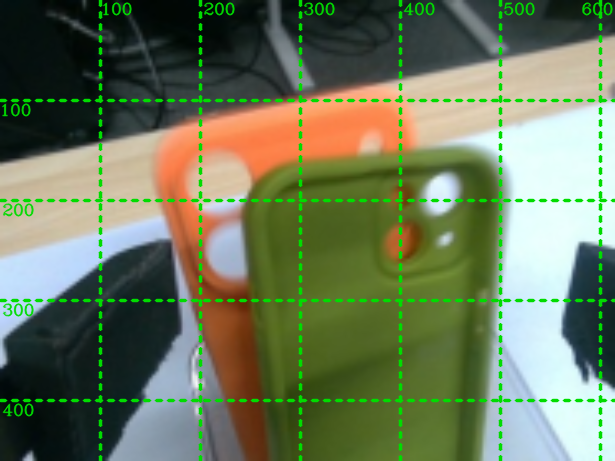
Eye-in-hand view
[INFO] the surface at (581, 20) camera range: 1.32 m
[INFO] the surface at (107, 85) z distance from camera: 1.32 m
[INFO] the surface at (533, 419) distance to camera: 0.19 m
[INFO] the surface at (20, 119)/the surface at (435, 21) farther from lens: The surface at (435, 21)
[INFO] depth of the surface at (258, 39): 1.50 m
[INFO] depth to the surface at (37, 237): 0.27 m
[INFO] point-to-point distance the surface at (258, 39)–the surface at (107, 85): 0.54 m
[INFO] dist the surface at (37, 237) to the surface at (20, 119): 1.02 m
